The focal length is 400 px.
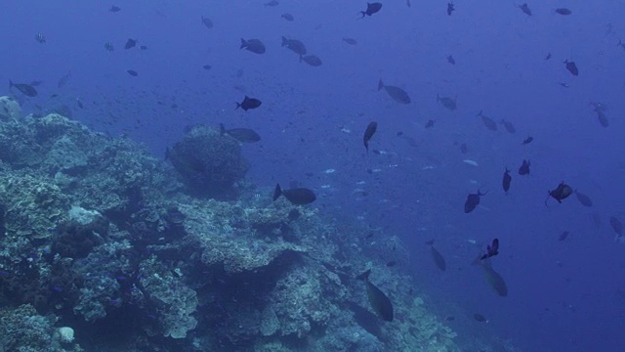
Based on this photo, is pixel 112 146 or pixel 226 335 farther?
pixel 112 146

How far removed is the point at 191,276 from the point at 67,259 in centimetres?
262

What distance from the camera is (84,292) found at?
21.3 feet

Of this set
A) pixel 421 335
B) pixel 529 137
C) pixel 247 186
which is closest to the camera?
pixel 529 137

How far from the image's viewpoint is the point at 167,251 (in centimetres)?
920

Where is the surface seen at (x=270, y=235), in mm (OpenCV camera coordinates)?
(-1193, 1698, 11562)

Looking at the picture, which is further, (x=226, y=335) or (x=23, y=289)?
(x=226, y=335)

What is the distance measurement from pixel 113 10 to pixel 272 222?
52.2 ft

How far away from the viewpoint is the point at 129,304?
6.77 metres

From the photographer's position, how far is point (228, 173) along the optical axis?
1433cm

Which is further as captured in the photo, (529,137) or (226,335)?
(529,137)

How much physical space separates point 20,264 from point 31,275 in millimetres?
244

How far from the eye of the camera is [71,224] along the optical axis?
24.5ft

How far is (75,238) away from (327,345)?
252 inches

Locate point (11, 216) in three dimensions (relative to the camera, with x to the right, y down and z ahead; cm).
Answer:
(-544, 73, 727)

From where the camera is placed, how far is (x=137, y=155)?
1383cm

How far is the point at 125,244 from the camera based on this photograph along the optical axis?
8391mm

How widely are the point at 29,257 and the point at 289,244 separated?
579 cm

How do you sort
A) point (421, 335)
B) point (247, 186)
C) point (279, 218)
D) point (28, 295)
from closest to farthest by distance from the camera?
point (28, 295) → point (279, 218) → point (421, 335) → point (247, 186)

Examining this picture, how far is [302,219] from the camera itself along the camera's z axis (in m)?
13.8

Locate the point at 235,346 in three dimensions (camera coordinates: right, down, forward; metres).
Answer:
(-1.60, 3.55, 8.38)

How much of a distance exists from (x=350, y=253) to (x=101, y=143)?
10.6m

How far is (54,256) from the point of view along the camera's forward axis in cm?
704
